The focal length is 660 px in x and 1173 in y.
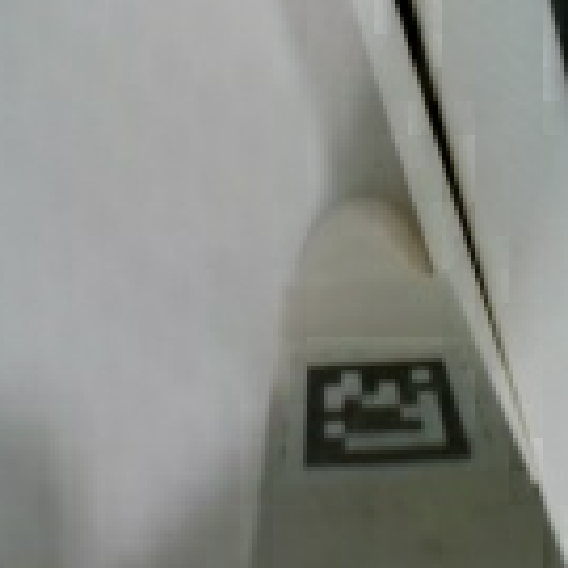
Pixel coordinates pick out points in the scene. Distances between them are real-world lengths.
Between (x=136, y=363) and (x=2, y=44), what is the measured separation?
0.159 ft

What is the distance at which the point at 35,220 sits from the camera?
157 mm

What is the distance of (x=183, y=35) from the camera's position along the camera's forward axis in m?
0.15

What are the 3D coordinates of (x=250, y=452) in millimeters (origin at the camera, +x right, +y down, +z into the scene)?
(-8, 23, 162)

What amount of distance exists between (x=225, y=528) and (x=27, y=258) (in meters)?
0.06

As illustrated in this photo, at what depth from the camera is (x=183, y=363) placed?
16.0cm

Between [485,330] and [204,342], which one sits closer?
[485,330]

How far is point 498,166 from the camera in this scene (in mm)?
117

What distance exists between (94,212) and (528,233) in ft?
0.31

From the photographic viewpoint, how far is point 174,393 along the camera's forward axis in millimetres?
161

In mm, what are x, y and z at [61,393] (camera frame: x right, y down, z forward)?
(-53, 15, 164)

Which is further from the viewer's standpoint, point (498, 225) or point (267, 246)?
point (267, 246)

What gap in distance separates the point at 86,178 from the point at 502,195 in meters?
0.09

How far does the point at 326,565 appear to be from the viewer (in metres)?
0.07

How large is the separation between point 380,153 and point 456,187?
29 mm

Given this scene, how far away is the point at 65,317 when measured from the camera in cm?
16.0

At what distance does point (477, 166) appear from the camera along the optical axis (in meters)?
0.12

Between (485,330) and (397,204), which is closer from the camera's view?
(485,330)

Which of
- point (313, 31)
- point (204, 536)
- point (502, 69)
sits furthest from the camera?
point (204, 536)

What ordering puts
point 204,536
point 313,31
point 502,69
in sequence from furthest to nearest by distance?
1. point 204,536
2. point 313,31
3. point 502,69

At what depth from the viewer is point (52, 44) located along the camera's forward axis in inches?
5.89

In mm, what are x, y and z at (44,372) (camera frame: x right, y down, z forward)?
(-56, 12, 163)

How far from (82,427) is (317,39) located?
7.7cm
